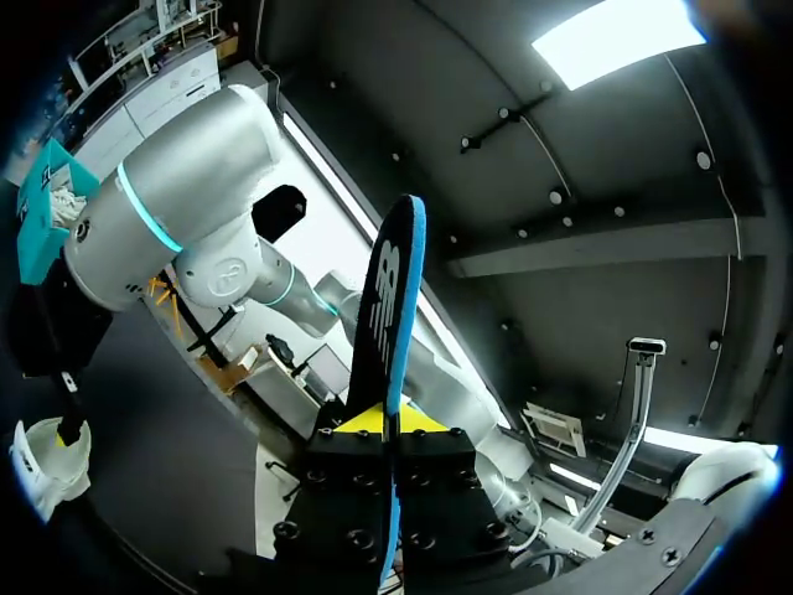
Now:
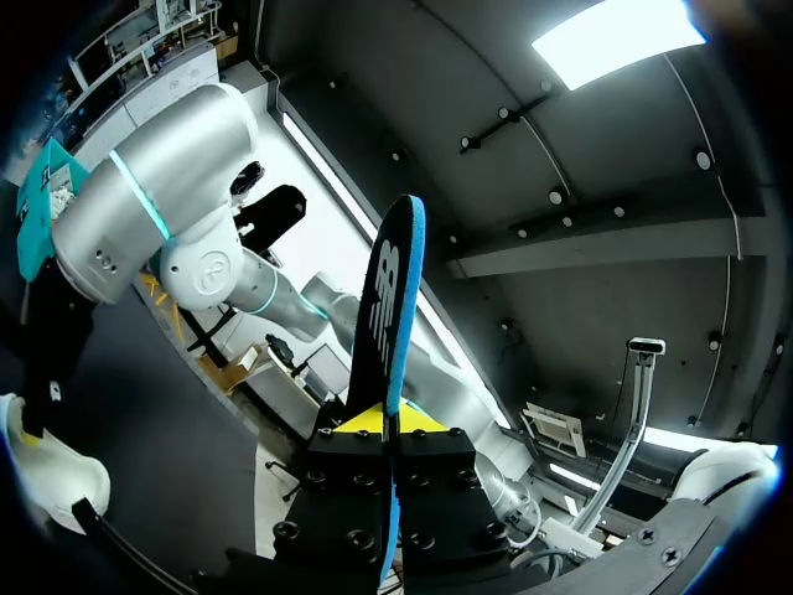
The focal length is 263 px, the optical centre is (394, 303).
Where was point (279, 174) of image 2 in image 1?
[279, 174]
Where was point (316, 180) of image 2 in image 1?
[316, 180]
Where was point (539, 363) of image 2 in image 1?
[539, 363]
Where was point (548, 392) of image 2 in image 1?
[548, 392]
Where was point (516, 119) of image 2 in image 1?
[516, 119]
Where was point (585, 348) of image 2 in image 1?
[585, 348]
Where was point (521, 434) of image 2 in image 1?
[521, 434]
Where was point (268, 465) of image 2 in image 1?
[268, 465]
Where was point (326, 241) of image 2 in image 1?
[327, 240]
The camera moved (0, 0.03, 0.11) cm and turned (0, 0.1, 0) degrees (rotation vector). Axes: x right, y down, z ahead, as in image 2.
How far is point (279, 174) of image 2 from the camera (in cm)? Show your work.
Match in image 1: (279, 174)
Lens distortion: too large to triangulate
Depth ≈ 290.2 cm
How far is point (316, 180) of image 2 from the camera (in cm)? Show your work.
Match in image 1: (316, 180)
Lens distortion: too large to triangulate
Depth ≈ 311.4 cm
